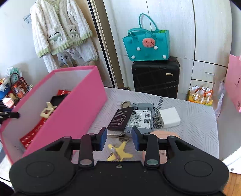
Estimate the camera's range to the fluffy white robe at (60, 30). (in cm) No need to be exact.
73 centimeters
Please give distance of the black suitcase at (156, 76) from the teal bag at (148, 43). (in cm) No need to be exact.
24 centimeters
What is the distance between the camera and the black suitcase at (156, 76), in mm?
759 millimeters
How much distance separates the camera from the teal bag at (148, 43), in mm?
631 millimeters
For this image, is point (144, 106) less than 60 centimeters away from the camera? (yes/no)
yes
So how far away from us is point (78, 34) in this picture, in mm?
899 millimeters
